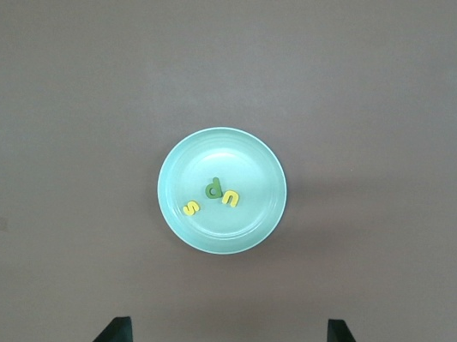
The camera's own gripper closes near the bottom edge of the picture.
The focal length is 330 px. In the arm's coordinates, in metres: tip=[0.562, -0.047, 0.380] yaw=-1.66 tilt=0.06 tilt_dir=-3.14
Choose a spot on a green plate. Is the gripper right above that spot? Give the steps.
Green plate: pixel (253, 164)
Where the gripper would land: (244, 203)
Error right in the picture ≈ 0.014 m
Error up in the picture ≈ 0.063 m
Picture right, in the arm's axes = (cos(yaw), sin(yaw)) = (cos(-1.66), sin(-1.66)) = (-0.089, -0.996)
Picture up, in the arm's axes = (-sin(yaw), cos(yaw)) = (0.996, -0.089)
Move = error right × picture right + error up × picture up = 0.014 × (-0.089, -0.996) + 0.063 × (0.996, -0.089) = (0.062, -0.020) m
New position = tip + move = (0.562, -0.047) + (0.062, -0.020) = (0.624, -0.067) m
Length of the move = √(0.062² + (-0.020)²) = 0.065 m
Lined up (within 0.02 m)? 0.065 ≥ 0.02, so no
